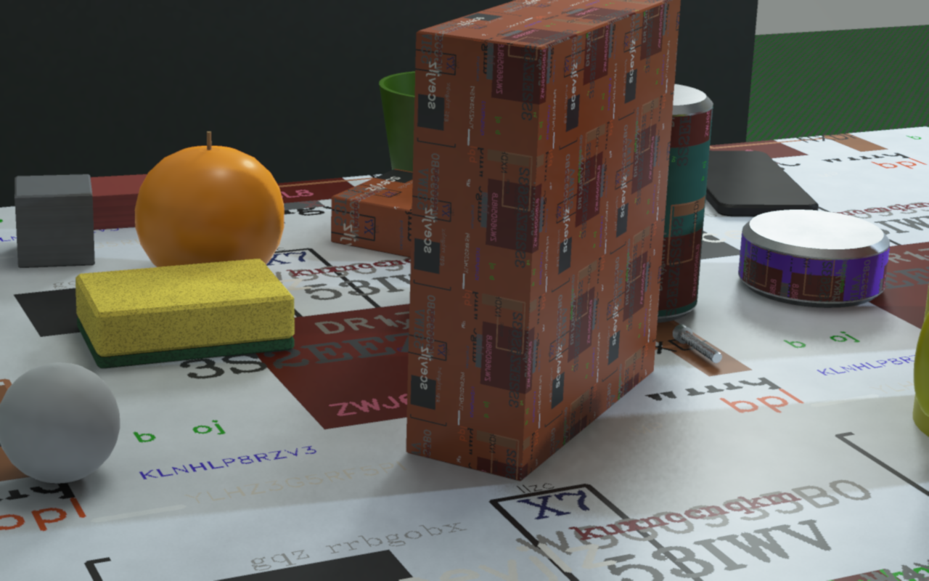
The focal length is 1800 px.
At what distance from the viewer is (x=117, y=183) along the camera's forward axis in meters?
1.135

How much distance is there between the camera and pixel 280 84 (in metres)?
1.495

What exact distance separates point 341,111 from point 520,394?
78.6 cm

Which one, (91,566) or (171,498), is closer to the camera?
(91,566)

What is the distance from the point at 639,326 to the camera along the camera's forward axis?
0.886 meters

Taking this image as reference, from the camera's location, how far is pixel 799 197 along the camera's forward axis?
120.8 centimetres

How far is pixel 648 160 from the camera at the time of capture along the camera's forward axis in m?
0.856

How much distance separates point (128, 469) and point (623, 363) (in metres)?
0.245

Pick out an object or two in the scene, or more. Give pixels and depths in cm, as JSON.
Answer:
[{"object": "block", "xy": [54, 221], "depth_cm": 103.4}, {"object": "can", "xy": [813, 258], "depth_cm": 100.8}]

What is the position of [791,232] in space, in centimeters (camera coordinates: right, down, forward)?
(18.9, -3.4, 103.8)

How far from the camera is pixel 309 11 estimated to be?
4.876 feet

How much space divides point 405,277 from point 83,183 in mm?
197

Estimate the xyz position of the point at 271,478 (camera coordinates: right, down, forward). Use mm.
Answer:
(-84, 82, 783)

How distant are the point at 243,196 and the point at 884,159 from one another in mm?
566

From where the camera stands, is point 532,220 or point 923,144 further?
point 923,144

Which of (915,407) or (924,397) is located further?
(915,407)

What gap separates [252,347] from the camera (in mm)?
922

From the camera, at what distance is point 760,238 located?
3.376ft
